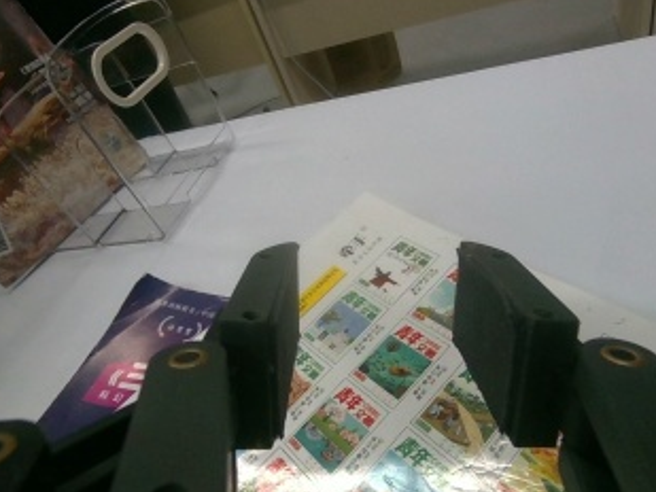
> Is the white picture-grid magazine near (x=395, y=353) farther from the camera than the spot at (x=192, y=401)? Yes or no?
Yes.
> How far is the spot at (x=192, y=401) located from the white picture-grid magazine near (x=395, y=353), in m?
About 0.137 metres, straight-line.
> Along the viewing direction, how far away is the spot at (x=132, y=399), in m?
The camera is 0.242 metres from the spot at (x=132, y=399).
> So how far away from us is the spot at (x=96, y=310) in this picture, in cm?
33.1 centimetres.
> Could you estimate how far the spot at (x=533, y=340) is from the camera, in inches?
Close to 2.7 inches.
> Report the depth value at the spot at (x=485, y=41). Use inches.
Maybe 78.8 inches.
